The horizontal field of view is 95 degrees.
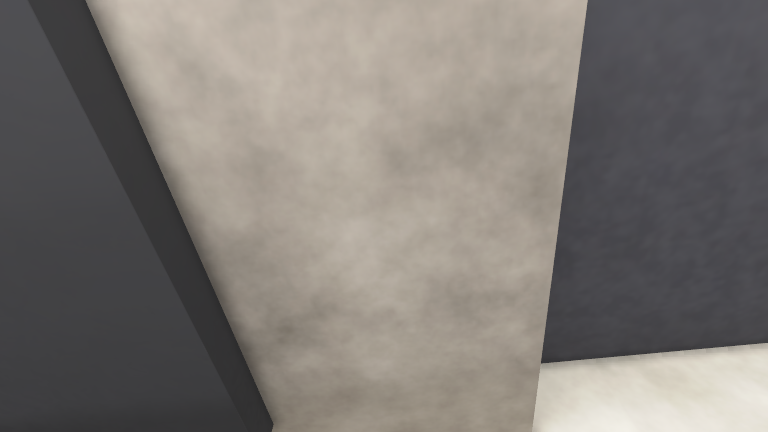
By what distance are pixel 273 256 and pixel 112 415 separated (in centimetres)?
54.8

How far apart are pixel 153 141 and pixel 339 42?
365mm

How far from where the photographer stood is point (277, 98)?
580mm

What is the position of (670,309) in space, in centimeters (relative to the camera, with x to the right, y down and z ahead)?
(95.0, 31.0, 116.9)

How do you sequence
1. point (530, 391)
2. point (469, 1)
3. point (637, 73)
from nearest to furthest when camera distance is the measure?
1. point (469, 1)
2. point (637, 73)
3. point (530, 391)

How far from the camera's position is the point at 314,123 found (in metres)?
0.60

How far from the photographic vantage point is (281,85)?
570 mm

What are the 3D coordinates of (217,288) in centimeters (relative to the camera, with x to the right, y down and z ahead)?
(-36.1, 15.7, 76.4)

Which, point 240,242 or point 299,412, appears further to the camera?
point 299,412

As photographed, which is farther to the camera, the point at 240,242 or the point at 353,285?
the point at 353,285

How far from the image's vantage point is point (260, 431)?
35.73 inches

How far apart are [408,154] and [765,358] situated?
4.930ft

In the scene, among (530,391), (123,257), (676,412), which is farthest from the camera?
(676,412)

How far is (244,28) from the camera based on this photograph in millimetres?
532

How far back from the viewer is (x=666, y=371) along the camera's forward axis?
120.2 centimetres

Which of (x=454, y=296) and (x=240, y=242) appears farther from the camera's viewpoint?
(x=454, y=296)

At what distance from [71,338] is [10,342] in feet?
0.40

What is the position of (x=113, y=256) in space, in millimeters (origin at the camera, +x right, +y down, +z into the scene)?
(-462, 69, 602)

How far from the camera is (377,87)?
57.3cm

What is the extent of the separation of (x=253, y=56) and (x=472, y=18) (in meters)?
0.34

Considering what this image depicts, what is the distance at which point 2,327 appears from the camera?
67.5cm

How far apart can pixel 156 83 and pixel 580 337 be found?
4.565 ft

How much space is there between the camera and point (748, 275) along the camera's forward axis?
43.53 inches
